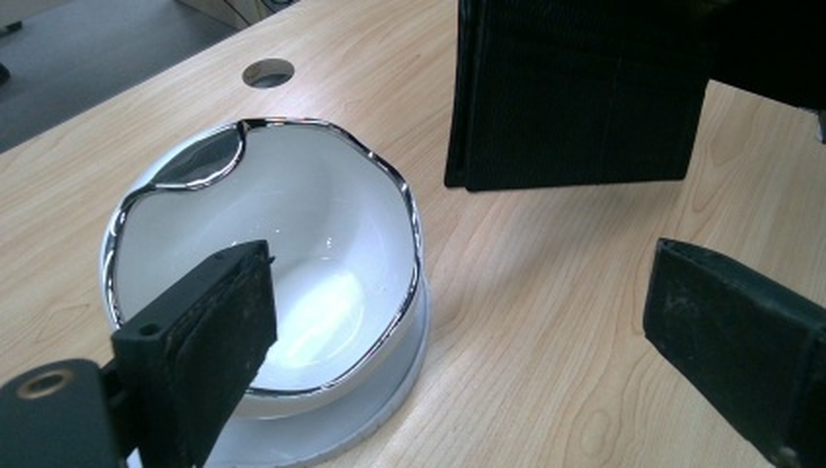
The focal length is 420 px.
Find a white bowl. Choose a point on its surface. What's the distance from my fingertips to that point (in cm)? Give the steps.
Where the fingertips would meet: pixel (449, 262), depth ≈ 11.4 cm
White bowl: pixel (273, 180), depth ≈ 22.6 cm
Forward = object depth − fingertip depth = 22.6 − 11.4 = 11.2 cm
Right of the fingertips ≈ -8.4 cm
Down from the fingertips ≈ -3.6 cm
Distance = √(forward² + right² + down²) = √(11.2² + (-8.4)² + (-3.6)²) = 14.5 cm
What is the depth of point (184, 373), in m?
0.06
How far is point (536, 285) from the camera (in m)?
0.27
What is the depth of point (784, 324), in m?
0.06
